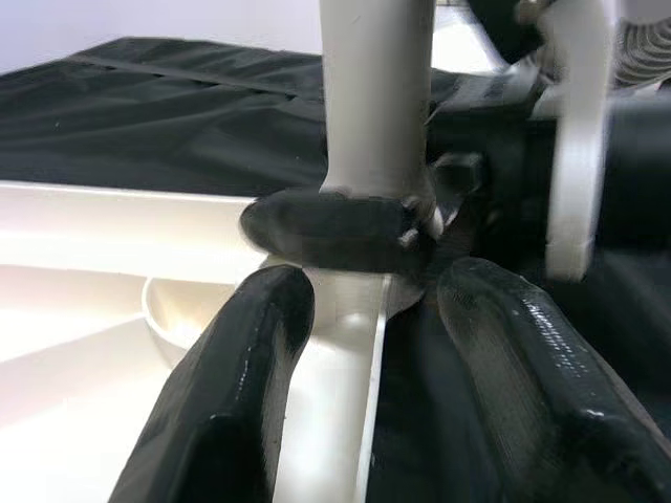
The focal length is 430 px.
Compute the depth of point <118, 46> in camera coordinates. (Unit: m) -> about 0.517 metres
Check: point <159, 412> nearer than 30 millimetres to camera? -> no
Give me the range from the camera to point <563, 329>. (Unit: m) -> about 0.065 metres
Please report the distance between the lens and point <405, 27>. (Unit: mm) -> about 125 millimetres
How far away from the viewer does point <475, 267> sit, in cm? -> about 8.9 centimetres
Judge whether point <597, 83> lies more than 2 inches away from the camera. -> yes
